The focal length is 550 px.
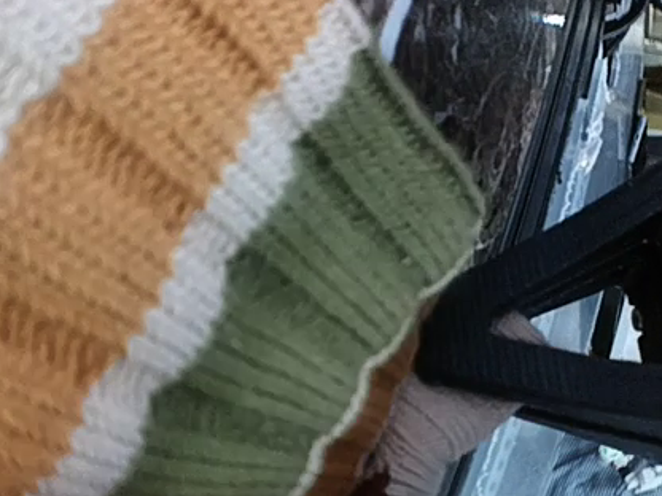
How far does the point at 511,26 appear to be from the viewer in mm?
140

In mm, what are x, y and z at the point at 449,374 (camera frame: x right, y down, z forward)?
(21, 23, 95)

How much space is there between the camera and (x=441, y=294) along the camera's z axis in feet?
0.325

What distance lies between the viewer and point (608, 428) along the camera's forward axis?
9.5cm

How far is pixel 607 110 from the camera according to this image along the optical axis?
1.094ft

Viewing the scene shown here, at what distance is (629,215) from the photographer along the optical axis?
0.097m

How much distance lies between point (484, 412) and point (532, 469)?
12.38 inches

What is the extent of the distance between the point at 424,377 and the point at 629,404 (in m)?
0.037

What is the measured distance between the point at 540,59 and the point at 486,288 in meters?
0.113

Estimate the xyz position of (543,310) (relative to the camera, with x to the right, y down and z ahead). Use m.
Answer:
(0.042, 0.012, 0.103)

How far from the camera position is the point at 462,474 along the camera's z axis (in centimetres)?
18.7

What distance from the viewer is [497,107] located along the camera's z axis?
0.140 m

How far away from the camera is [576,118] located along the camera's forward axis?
0.243m

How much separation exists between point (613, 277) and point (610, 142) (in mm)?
330

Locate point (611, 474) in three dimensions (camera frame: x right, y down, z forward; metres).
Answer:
(0.548, 0.440, 0.906)

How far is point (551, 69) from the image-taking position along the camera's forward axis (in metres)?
0.189

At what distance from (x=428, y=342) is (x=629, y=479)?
1065 millimetres

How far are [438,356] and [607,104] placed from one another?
0.300 m
